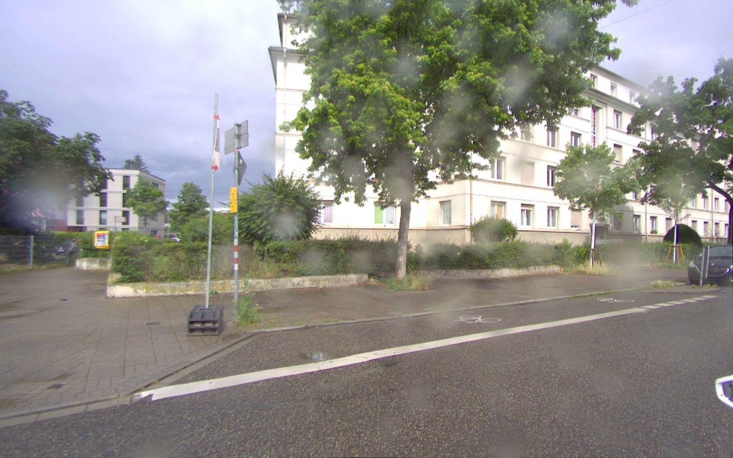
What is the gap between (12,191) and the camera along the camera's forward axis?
17689mm

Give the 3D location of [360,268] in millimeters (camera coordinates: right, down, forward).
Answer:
(-272, 1092, 11664)

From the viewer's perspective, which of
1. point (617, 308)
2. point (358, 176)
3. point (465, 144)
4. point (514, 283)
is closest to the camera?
point (617, 308)

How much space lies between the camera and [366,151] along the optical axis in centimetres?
1115

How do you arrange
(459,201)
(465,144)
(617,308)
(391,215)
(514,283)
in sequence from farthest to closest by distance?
(391,215)
(459,201)
(514,283)
(465,144)
(617,308)

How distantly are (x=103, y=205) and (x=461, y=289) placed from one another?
234ft

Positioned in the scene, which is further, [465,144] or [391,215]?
[391,215]

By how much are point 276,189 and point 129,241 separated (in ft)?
20.1

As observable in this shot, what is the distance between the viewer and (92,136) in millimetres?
18154

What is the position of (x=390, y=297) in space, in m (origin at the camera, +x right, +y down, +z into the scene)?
(0.52, 1.57, 9.42)

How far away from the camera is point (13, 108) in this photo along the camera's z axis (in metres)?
16.8

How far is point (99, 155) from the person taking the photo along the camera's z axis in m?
19.2

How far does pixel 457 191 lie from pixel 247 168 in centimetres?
1988

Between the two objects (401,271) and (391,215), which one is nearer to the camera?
(401,271)

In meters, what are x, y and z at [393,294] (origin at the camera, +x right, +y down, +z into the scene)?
(0.61, 1.55, 9.77)

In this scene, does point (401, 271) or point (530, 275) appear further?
point (530, 275)

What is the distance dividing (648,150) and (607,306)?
3092 centimetres

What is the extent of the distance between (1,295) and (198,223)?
16051 mm

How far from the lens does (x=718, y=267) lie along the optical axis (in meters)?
13.4

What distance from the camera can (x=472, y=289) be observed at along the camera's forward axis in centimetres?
1064

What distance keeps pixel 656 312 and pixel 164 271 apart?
10733 millimetres

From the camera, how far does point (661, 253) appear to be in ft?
74.6

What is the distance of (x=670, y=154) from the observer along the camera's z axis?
89.9 feet
